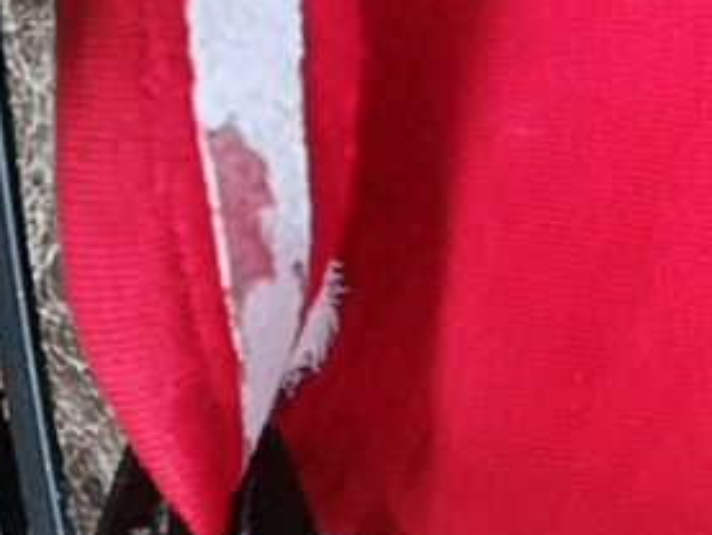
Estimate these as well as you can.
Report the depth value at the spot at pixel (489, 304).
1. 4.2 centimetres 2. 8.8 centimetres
2
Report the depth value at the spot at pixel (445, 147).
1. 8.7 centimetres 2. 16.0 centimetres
1
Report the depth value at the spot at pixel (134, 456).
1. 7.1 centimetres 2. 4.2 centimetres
1
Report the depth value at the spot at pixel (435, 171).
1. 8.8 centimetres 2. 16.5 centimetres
1
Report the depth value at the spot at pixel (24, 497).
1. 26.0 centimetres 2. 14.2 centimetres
2
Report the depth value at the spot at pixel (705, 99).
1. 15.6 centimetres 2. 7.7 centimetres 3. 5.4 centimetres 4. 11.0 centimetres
2
